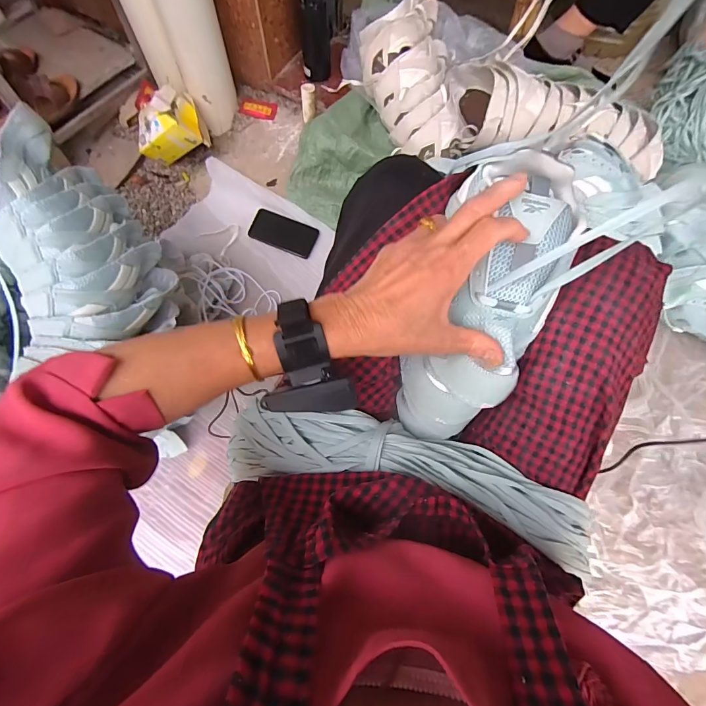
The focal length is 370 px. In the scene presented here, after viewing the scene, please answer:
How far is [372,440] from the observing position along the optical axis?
1.094 feet

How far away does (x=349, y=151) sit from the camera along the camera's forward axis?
790 mm

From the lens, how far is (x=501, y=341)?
306mm

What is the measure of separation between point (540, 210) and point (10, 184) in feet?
2.09

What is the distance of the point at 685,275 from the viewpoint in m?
0.66

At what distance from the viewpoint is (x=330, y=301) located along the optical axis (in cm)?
27.8

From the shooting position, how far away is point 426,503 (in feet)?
0.91

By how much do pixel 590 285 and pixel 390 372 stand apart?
0.638 feet

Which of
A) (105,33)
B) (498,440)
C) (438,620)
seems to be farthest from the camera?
(105,33)

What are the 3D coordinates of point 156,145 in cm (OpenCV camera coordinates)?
(-45.8, -48.3, 86.6)

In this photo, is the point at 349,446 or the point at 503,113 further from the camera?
the point at 503,113

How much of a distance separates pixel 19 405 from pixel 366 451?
0.24 meters

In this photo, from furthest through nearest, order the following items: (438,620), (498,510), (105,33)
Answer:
1. (105,33)
2. (498,510)
3. (438,620)

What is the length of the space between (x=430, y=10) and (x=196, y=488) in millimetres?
1139

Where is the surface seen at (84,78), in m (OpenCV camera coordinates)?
(-0.645, -0.657, 0.893)

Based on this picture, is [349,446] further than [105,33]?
No

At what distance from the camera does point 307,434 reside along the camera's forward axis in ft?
1.12

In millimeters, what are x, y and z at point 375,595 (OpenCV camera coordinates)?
(13, 143, 215)

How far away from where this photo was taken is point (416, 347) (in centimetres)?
28.6

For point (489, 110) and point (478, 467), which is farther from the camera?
point (489, 110)

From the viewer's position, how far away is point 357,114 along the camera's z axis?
0.81 m

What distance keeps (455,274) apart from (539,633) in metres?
0.22

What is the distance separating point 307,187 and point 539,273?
2.238 feet
